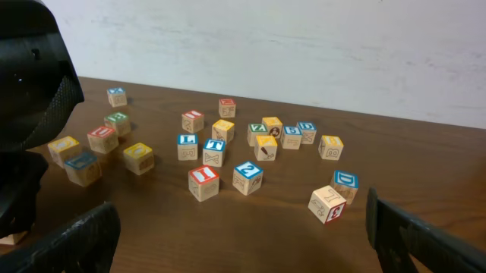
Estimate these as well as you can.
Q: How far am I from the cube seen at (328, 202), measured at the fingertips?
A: Roughly 234 millimeters.
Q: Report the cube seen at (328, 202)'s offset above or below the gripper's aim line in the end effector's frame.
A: Down 126 millimeters.
